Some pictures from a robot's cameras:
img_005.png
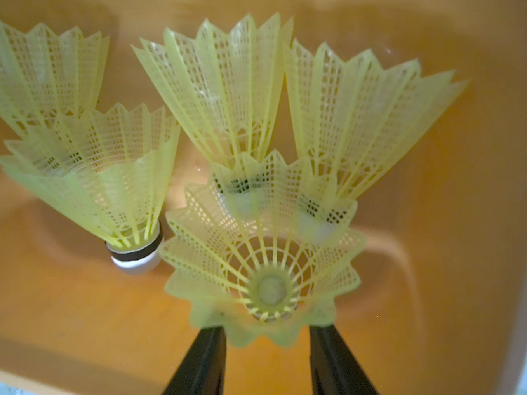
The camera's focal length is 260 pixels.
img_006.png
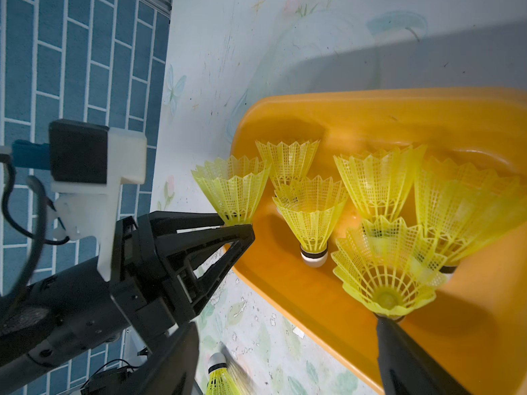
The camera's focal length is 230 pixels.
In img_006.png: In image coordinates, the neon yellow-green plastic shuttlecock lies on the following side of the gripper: right.
